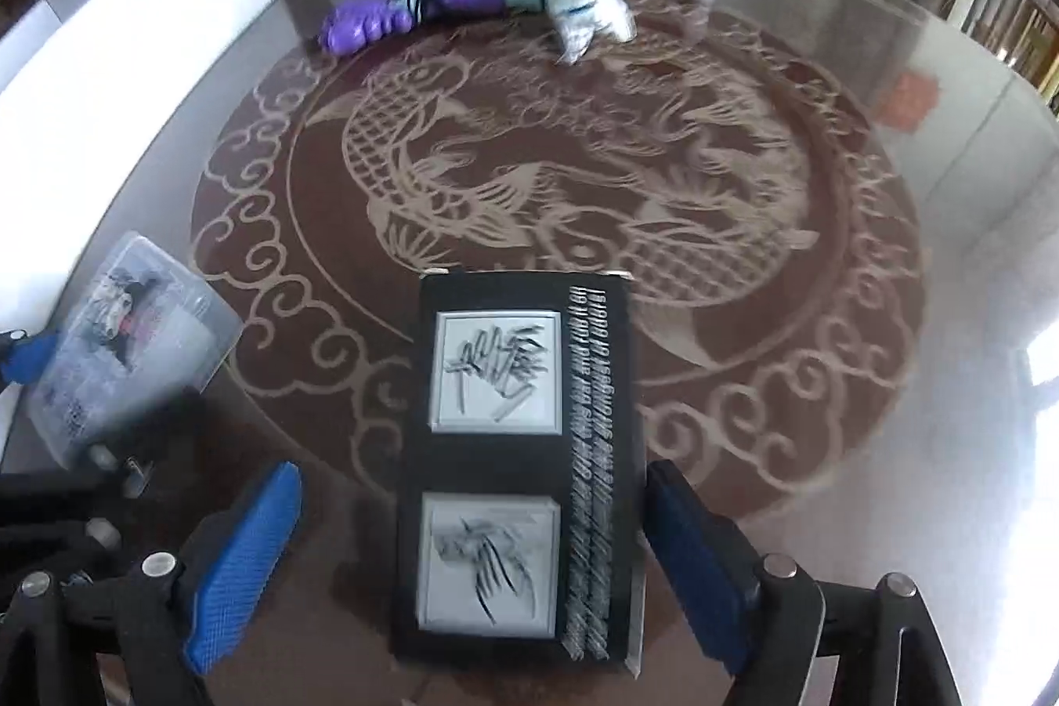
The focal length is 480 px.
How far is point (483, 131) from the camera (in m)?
0.19
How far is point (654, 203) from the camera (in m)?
0.17
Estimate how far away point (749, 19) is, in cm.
21.6
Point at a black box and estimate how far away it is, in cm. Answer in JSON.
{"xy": [520, 463], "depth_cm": 10.4}
